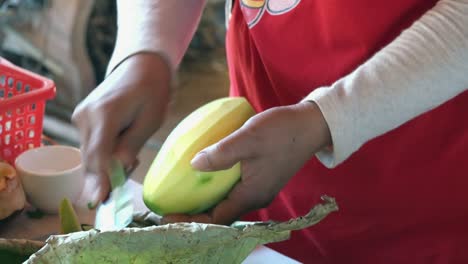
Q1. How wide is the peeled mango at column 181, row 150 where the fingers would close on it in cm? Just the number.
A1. 8.4

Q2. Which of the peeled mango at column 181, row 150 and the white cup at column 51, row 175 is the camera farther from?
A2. white cup

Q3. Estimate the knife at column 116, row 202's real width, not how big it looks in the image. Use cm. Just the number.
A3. 3.3

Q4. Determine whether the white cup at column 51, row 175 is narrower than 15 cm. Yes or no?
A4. Yes

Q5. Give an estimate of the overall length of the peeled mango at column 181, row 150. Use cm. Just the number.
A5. 14.5

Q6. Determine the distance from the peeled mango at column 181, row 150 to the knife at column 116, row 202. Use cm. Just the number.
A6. 9.3

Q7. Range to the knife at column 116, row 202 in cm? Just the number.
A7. 108.5

